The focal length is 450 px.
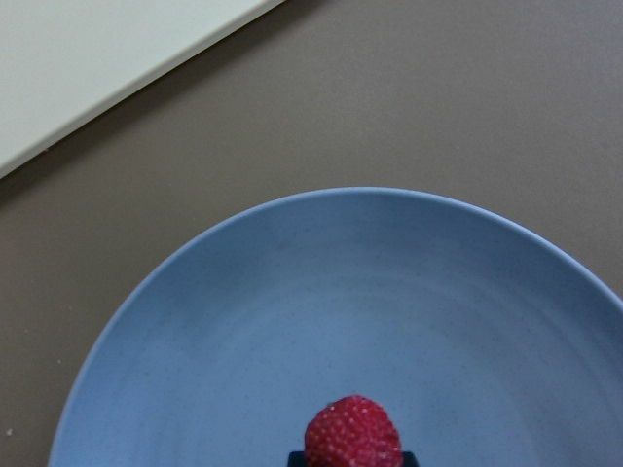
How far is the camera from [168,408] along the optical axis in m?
0.177

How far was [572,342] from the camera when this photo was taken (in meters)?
0.163

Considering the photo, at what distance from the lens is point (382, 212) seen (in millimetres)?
177

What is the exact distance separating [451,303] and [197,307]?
0.101 meters

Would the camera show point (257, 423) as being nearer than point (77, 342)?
Yes

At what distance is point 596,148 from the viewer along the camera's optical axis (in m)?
0.192

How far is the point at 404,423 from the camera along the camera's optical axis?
0.172 metres

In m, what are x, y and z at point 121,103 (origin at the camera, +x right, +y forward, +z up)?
(-0.099, 0.234, 0.067)

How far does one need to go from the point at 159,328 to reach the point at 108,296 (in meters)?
0.048

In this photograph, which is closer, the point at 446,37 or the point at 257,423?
the point at 257,423

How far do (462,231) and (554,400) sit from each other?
6.9 cm

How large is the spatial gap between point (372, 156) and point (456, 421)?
0.116m

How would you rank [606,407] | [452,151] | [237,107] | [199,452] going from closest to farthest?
[606,407]
[199,452]
[452,151]
[237,107]

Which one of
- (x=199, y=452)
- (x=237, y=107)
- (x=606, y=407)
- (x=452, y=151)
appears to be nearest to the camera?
(x=606, y=407)

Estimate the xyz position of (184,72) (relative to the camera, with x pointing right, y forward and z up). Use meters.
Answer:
(-0.066, 0.232, 0.082)

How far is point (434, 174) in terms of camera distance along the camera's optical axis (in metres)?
0.200

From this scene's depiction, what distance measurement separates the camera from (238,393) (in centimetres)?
18.2

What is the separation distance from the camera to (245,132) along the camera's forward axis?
0.219 metres

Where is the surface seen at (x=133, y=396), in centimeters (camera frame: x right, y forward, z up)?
(-6.9, 17.3, -6.3)

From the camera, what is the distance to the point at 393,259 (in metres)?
0.182

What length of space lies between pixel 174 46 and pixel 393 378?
19.4cm

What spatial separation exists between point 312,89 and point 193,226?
88 mm
